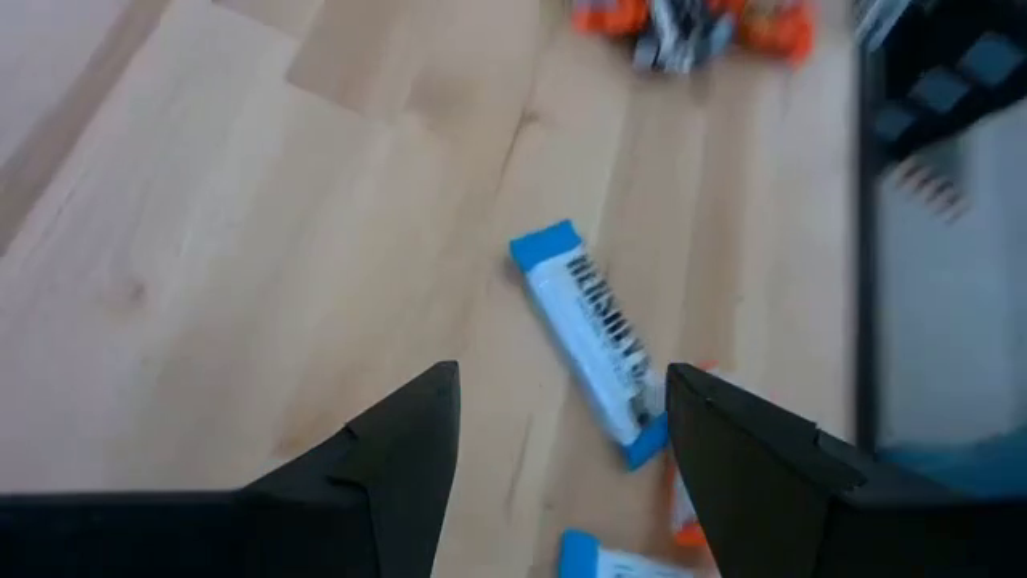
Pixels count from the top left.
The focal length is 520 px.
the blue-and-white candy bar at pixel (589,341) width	3cm
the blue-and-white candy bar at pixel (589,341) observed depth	19cm
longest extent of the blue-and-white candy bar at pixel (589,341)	9cm
